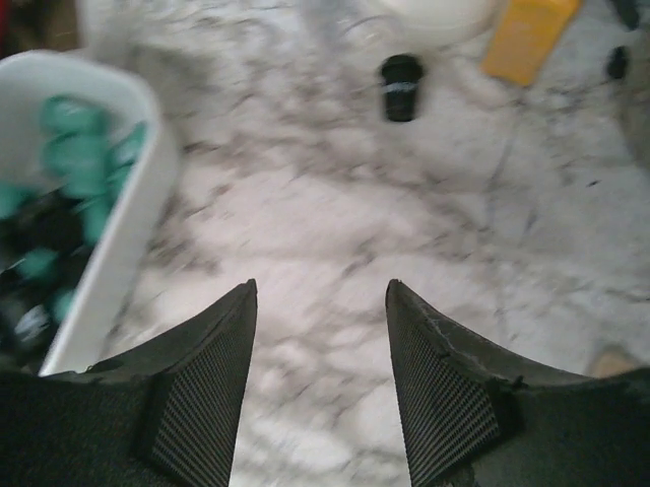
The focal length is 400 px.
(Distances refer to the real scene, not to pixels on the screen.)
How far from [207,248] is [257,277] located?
1.90 inches

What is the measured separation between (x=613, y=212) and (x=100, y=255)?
0.354 meters

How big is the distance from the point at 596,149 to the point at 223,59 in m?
0.311

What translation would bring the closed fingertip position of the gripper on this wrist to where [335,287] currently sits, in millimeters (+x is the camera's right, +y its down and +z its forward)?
(12, 13, 149)

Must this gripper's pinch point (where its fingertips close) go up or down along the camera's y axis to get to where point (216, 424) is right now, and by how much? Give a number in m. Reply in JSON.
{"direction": "down", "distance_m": 0.026}

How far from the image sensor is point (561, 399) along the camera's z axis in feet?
0.143

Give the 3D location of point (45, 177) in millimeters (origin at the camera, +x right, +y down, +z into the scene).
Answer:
(-249, -61, 348)

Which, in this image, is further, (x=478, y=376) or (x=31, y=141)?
(x=31, y=141)

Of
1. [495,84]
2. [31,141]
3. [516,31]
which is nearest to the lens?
[516,31]

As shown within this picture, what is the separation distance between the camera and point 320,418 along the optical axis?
0.281 m

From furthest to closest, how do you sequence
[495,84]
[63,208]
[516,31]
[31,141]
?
[31,141] > [495,84] > [63,208] > [516,31]

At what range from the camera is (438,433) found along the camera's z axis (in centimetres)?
8.4

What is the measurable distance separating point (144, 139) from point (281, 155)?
0.106 metres

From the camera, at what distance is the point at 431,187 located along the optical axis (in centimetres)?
30.3

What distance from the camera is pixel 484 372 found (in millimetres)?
70

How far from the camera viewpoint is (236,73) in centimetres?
34.6

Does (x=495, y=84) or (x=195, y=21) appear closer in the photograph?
(x=495, y=84)

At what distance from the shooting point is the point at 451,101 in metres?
0.314

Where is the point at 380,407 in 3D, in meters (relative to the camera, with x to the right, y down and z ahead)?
(0.037, 0.113, 0.278)

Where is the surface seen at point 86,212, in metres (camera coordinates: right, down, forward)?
(-0.180, -0.025, 0.296)

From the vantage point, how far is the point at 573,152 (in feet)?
0.963

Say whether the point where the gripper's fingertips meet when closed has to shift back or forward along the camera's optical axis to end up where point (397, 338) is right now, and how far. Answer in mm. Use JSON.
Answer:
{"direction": "back", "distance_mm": 21}

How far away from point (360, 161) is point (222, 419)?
24.5cm

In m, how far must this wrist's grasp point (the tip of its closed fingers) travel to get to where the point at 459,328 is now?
0.063

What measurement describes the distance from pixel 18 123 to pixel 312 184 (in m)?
0.253

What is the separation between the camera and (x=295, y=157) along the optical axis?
32.3cm
